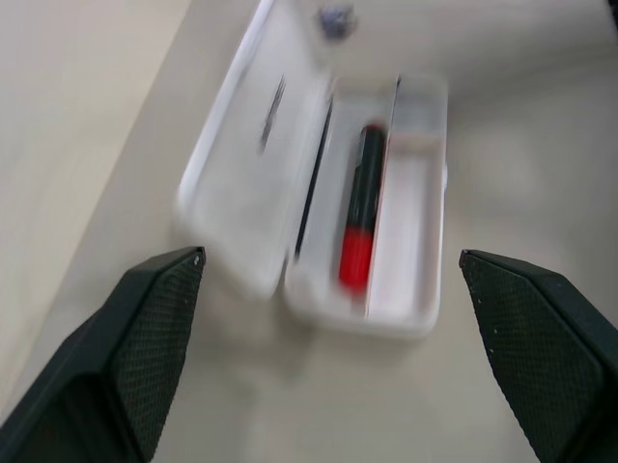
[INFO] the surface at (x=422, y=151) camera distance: 26.3cm.
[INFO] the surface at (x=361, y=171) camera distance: 25.4cm.
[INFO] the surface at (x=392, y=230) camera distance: 24.0cm.
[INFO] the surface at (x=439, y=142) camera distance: 26.5cm.
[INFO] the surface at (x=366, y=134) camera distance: 26.8cm.
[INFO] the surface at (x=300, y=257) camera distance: 23.3cm.
